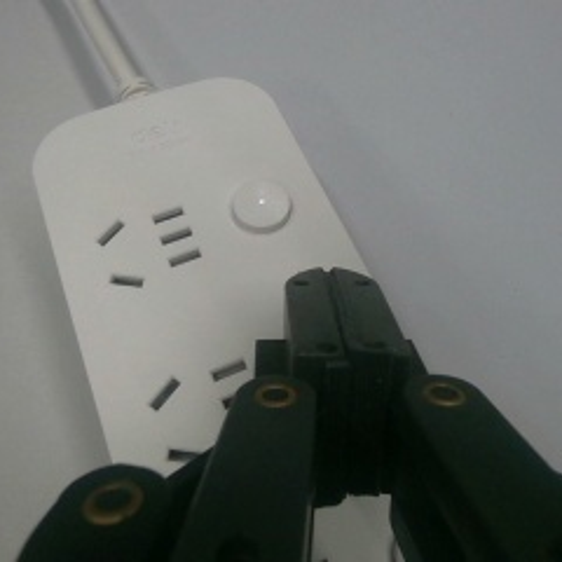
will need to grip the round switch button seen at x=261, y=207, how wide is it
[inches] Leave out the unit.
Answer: 0.6
